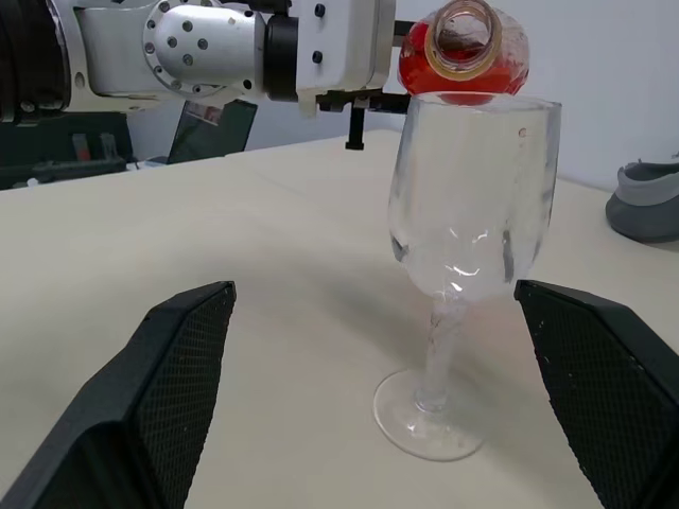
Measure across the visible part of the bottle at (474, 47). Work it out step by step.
Real size ≈ 6.1 cm
Edges: (402, 47), (528, 47)
Apparent size = 528 - 402 = 126 px
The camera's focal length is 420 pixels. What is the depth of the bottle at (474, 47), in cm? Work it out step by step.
Depth = focal length · real size / apparent size = 420 · 6.1 / 126 = 20.3 cm
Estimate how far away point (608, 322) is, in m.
0.072
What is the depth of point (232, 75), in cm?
23.9
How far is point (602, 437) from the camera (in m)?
0.072
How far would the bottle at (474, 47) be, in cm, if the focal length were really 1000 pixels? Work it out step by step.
Depth = focal length · real size / apparent size = 1000 · 6.1 / 126 = 48.4 cm
